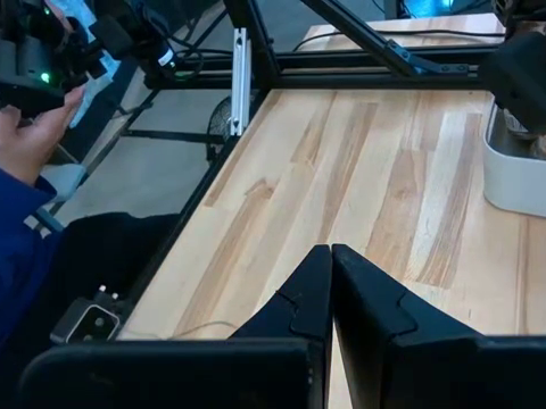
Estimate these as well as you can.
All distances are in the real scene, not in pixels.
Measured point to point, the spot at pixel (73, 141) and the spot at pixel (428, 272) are 233.2 cm apart.
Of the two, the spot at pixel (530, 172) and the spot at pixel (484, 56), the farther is the spot at pixel (484, 56).
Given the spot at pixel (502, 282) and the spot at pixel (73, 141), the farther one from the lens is the spot at pixel (73, 141).
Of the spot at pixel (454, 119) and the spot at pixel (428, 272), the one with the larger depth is the spot at pixel (454, 119).
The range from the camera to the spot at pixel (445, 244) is 34.4 cm.
